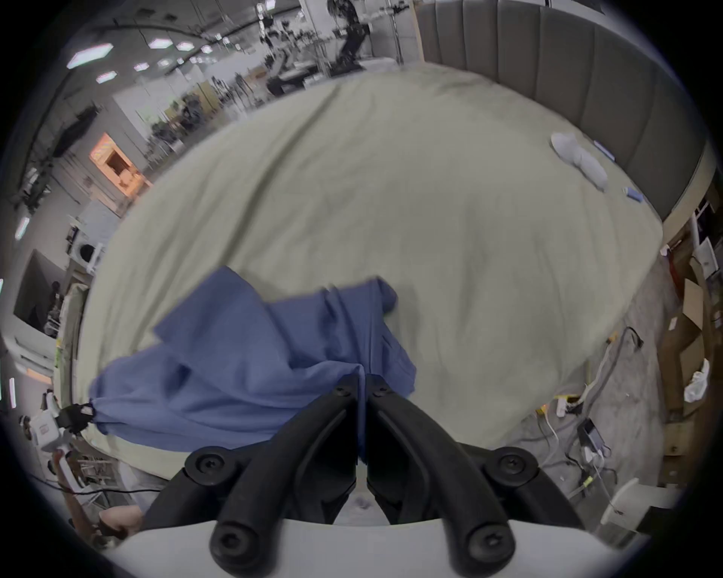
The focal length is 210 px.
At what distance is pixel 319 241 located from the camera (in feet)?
0.67

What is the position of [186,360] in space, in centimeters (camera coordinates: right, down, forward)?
(-16.1, 6.5, 14.8)

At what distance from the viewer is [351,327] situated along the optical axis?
14.3 cm

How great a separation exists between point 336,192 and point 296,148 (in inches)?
7.13

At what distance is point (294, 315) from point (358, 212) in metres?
0.12

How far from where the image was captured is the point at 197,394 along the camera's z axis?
0.14 m

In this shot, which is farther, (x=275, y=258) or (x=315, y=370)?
(x=275, y=258)

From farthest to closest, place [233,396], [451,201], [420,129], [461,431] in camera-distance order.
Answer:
1. [420,129]
2. [451,201]
3. [233,396]
4. [461,431]

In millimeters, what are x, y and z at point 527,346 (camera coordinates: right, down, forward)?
(126, 42, 127)

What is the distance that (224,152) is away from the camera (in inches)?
16.70

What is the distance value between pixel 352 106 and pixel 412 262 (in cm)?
44.4

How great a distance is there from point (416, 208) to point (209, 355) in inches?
9.31

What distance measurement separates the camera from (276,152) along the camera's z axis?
0.33m

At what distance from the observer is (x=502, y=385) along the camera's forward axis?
4.72 inches

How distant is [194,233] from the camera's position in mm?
274

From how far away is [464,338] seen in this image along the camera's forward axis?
0.462 ft

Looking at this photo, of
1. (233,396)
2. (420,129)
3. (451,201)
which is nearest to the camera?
(233,396)

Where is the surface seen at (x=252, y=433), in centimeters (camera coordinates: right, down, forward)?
(-8.4, 11.1, 12.8)

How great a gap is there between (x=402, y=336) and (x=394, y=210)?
0.12 meters

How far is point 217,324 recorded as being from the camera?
0.533 ft

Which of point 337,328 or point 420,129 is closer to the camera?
point 337,328

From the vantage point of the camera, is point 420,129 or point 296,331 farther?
point 420,129

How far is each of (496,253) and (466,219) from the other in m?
0.04
